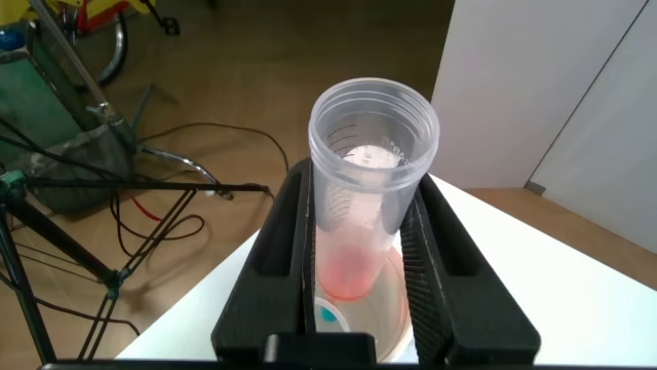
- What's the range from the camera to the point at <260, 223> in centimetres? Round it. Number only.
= 118
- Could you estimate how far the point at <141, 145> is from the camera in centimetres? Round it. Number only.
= 125
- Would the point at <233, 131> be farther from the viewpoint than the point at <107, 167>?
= yes
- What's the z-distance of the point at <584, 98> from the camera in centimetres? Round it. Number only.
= 87
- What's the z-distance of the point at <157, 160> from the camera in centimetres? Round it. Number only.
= 138
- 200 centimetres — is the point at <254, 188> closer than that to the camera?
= yes
